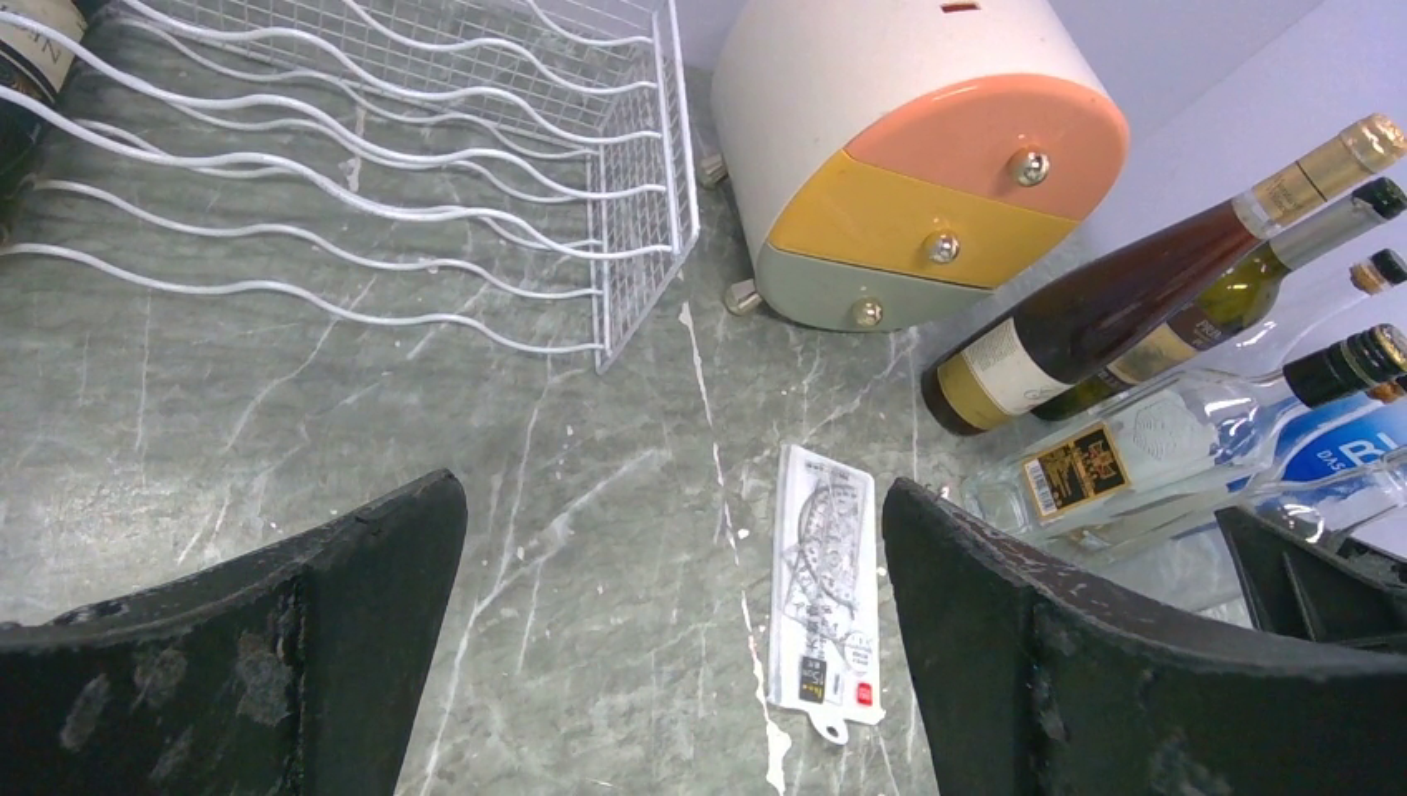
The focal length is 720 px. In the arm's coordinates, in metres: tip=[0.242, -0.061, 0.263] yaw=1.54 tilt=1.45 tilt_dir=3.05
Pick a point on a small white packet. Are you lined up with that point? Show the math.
Small white packet: at (823, 655)
Going straight down, the gripper lands at: (443, 684)
Gap right in the picture ≈ 0.222 m
Gap up in the picture ≈ 0.037 m
Picture right, in the arm's axes = (cos(yaw), sin(yaw)) = (cos(1.54), sin(1.54)) = (0.031, 1.000)
Picture up, in the arm's axes = (-sin(yaw), cos(yaw)) = (-1.000, 0.031)
Move = gap right × picture right + gap up × picture up = 0.222 × (0.031, 1.000) + 0.037 × (-1.000, 0.031) = (-0.030, 0.223) m
New position = tip + move = (0.242, -0.061) + (-0.030, 0.223) = (0.212, 0.162) m
Length of the move = √((-0.030)² + 0.223²) = 0.225 m
Lined up (within 0.02 m)? 0.225 ≥ 0.02, so no
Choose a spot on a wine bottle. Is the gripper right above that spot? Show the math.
Wine bottle: at (1097, 310)
Going straight down, the gripper lands at: (443, 684)
Gap right in the picture ≈ 0.355 m
Gap up in the picture ≈ 0.249 m
Picture right, in the arm's axes = (cos(yaw), sin(yaw)) = (cos(1.54), sin(1.54)) = (0.031, 1.000)
Picture up, in the arm's axes = (-sin(yaw), cos(yaw)) = (-1.000, 0.031)
Move = gap right × picture right + gap up × picture up = 0.355 × (0.031, 1.000) + 0.249 × (-1.000, 0.031) = (-0.238, 0.363) m
New position = tip + move = (0.242, -0.061) + (-0.238, 0.363) = (0.004, 0.302) m
Length of the move = √((-0.238)² + 0.363²) = 0.434 m
Lined up (within 0.02 m)? 0.434 ≥ 0.02, so no
